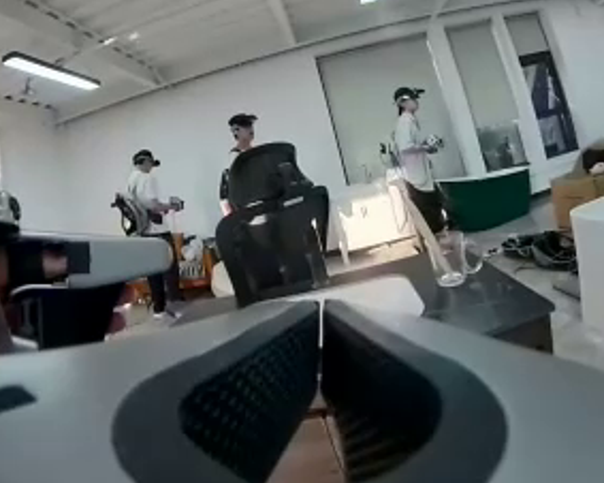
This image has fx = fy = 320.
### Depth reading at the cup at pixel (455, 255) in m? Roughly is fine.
I'd estimate 0.6 meters.

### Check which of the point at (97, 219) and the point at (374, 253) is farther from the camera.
The more distant is the point at (97, 219).

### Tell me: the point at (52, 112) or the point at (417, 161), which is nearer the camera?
The point at (417, 161) is closest.

